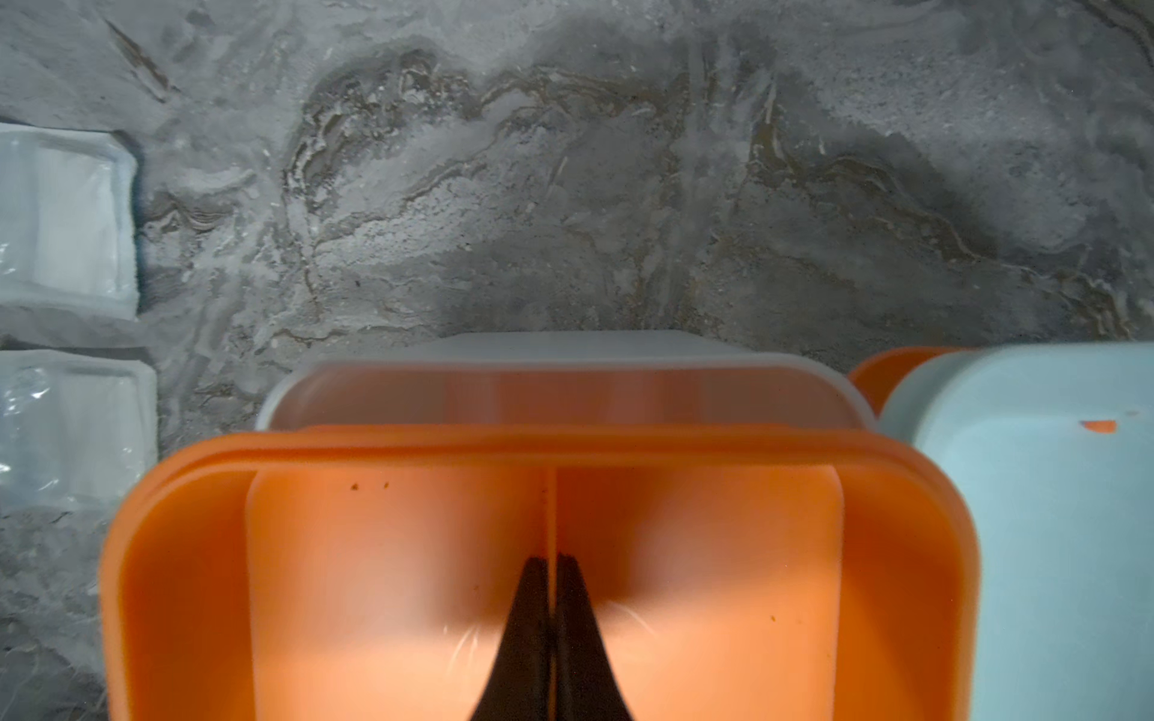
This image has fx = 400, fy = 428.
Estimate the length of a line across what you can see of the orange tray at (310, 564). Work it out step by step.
True size ≈ 17.4 cm
Edges: (100, 573), (978, 573)
Size in pixels = 978 - 100 = 878 px
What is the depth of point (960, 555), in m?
0.076
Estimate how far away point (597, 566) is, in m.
0.104
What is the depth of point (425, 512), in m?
0.102
